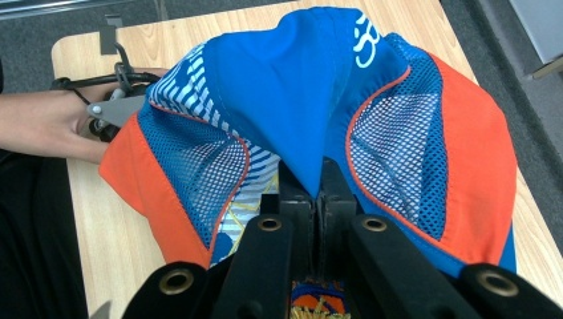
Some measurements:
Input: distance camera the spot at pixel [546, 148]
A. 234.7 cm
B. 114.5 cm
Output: B.
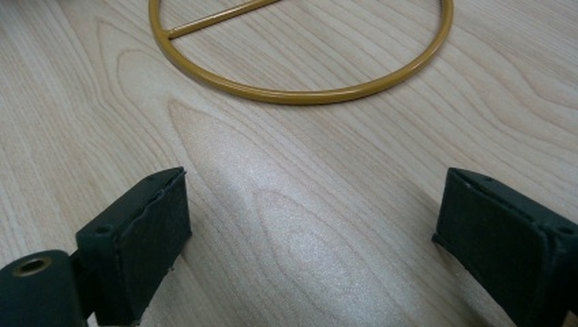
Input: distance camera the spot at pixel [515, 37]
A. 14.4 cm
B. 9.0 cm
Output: A.
